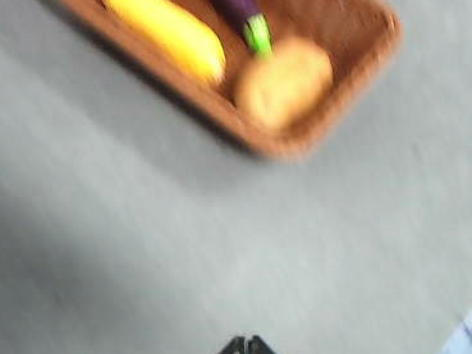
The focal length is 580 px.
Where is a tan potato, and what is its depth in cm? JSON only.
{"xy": [280, 87], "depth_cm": 49.9}
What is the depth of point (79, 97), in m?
0.537
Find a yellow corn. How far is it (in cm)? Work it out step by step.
Position in the image: (175, 30)
Opposite edges: (152, 40), (177, 7)
Span in the image = √((177 − 152)² + (40 − 7)²) = 41 px
Actual span ≈ 3.7 cm
Distance = focal length × actual span / span in the image = 580 × 3.7 / 41 = 52.3 cm
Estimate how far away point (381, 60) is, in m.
0.501
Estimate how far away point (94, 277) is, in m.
0.470
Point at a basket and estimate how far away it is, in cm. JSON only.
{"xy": [306, 0], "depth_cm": 54.6}
